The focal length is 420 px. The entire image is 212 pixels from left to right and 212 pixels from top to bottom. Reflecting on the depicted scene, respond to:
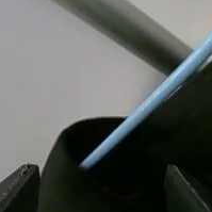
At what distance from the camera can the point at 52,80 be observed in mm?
803

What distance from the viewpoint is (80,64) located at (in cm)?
83.0

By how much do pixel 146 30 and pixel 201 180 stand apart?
82 mm

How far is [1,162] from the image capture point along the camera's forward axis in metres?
0.765

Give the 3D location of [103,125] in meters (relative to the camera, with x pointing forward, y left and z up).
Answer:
(0.170, 0.001, -0.008)

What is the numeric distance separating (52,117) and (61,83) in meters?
0.068

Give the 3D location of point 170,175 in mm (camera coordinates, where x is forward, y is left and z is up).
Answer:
(139, -22, -23)

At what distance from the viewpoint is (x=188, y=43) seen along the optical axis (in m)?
0.791

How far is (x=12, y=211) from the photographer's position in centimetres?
11.0

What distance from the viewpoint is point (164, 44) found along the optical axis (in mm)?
211

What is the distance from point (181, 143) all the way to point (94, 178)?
35 mm

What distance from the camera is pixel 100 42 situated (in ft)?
2.788

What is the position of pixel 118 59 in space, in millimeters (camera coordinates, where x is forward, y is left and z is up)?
(874, -27, 97)

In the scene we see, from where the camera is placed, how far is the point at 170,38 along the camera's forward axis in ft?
0.699

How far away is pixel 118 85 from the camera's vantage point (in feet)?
2.886
